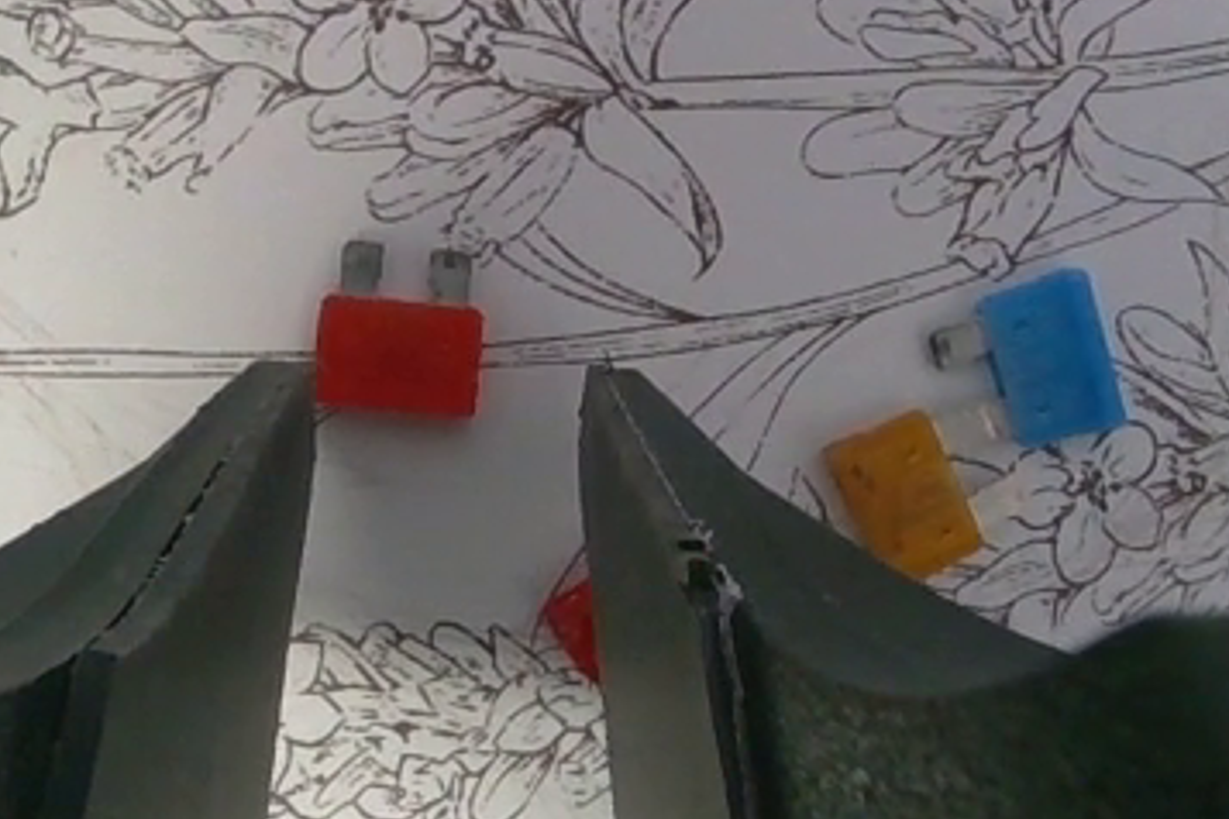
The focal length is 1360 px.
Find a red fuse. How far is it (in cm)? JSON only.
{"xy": [390, 356], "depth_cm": 15.1}
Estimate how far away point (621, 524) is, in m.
0.116
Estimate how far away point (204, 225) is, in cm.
15.6
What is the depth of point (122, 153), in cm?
15.5
